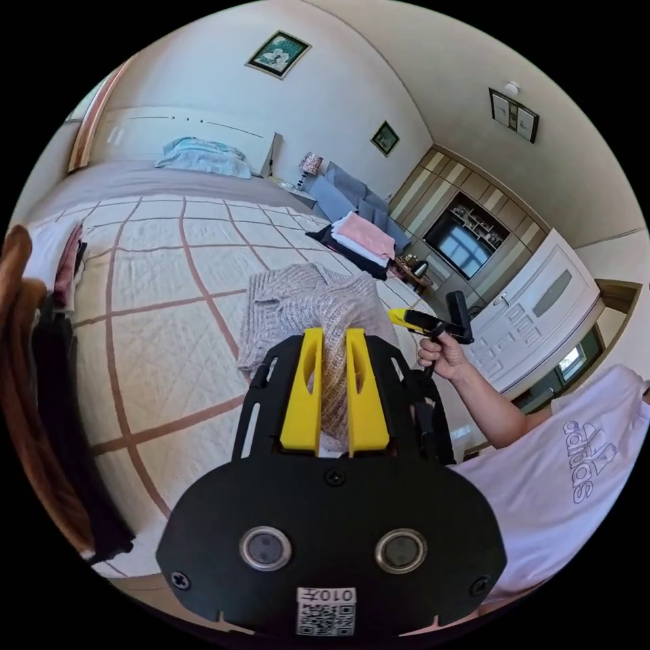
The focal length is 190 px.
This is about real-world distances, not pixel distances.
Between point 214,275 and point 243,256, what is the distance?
0.405 feet

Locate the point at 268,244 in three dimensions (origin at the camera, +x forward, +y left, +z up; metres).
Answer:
(0.586, 0.201, 0.294)

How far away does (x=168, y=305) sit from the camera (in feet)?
0.875

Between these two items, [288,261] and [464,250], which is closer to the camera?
[288,261]

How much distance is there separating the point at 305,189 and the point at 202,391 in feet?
9.357

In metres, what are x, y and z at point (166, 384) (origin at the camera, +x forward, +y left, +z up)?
(0.195, 0.218, -0.071)

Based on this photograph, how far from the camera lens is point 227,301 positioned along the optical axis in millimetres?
339

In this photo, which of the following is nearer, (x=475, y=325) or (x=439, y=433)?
(x=439, y=433)

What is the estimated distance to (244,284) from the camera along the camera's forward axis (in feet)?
1.283

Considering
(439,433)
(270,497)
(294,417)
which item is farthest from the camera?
(439,433)

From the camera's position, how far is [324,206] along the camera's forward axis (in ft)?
6.942

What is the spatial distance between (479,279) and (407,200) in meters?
2.355

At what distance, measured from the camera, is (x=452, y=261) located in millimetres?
3375

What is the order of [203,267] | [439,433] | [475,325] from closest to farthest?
[203,267] → [439,433] → [475,325]

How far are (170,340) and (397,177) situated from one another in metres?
4.680

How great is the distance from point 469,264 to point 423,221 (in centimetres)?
135.8

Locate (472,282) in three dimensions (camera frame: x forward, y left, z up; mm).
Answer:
(3158, -2982, 1024)

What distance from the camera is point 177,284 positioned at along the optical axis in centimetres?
30.3

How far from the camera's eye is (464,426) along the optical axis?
63.42 inches

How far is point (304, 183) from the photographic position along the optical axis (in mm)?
2146

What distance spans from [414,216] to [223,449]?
4778 millimetres

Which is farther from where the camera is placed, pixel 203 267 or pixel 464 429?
pixel 464 429

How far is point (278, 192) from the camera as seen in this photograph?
51.25 inches
